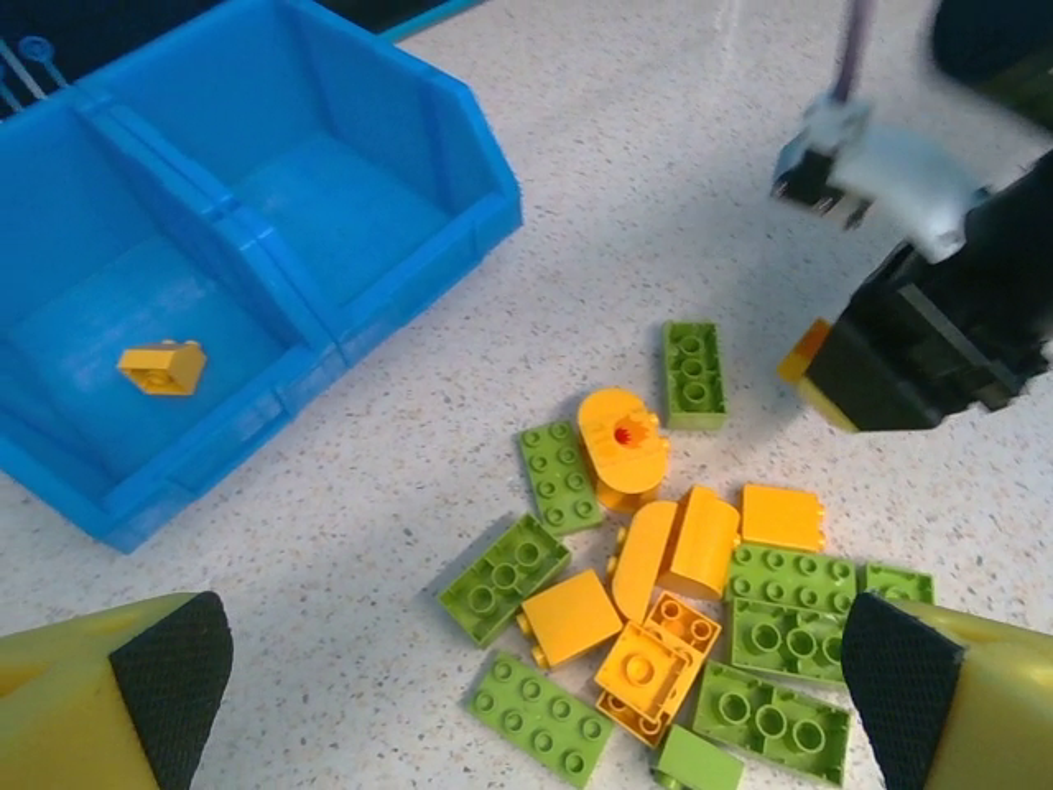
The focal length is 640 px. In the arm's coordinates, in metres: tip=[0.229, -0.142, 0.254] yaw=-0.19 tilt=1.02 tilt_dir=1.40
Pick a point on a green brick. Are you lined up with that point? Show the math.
Green brick: pixel (693, 372)
Where the gripper would land if lowered vertically: (556, 735)
Error right in the image ≈ 0.084 m
Error up in the image ≈ 0.190 m
Image right, in the arm's axes = (cos(yaw), sin(yaw)) = (cos(-0.19), sin(-0.19)) = (0.982, -0.189)
Image up, in the arm's axes = (-sin(yaw), cos(yaw)) = (0.189, 0.982)
Move = error right × image right + error up × image up = 0.084 × (0.982, -0.189) + 0.190 × (0.189, 0.982) = (0.118, 0.171) m
Target = tip + move = (0.229, -0.142) + (0.118, 0.171) = (0.347, 0.029) m
Distance to move = √(0.118² + 0.171²) = 0.208 m
Lined up (within 0.02 m)? 0.208 ≥ 0.02, so no
